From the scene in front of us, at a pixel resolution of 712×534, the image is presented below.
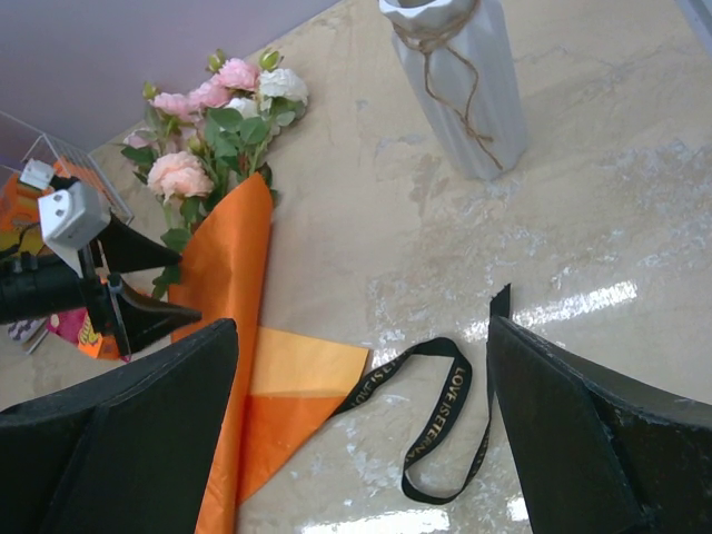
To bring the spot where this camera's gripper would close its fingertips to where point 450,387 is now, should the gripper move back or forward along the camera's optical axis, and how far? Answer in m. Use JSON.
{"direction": "forward", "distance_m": 0.272}

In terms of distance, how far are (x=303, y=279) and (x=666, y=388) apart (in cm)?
38.1

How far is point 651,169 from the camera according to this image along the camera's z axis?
403mm

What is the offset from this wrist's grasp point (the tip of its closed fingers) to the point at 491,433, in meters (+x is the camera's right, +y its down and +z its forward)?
(0.121, 0.133, 0.262)

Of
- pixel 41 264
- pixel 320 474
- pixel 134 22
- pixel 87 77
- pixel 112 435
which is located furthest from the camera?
pixel 87 77

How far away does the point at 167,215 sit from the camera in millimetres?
616

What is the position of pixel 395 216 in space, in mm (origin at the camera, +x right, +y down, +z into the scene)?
(35, -66, 501)

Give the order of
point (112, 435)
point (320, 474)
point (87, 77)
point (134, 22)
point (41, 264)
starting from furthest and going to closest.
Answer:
1. point (87, 77)
2. point (134, 22)
3. point (320, 474)
4. point (41, 264)
5. point (112, 435)

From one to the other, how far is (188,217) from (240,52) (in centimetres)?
27.5

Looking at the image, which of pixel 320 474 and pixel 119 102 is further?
pixel 119 102

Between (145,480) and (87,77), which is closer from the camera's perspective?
(145,480)

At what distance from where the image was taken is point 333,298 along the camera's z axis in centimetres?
51.1

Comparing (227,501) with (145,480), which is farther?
(227,501)

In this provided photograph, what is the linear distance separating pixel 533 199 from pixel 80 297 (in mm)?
446

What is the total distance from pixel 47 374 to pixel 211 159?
44.3 cm

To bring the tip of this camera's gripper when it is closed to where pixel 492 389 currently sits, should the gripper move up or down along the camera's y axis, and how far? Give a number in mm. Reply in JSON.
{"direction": "down", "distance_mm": 93}

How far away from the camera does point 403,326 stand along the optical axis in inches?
18.48

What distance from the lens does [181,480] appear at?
104 millimetres

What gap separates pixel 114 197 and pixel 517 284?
0.634 m

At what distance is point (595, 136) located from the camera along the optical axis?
0.430m

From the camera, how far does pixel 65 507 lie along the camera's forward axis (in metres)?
0.066

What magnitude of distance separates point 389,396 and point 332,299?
0.423ft

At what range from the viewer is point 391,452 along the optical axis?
1.464 feet

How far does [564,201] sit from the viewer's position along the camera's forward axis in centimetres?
42.9

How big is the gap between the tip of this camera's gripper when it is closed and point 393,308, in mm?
331

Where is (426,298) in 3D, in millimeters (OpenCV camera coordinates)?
(66, 26, 466)

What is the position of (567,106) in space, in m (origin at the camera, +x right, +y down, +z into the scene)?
(0.209, -0.173, 0.448)
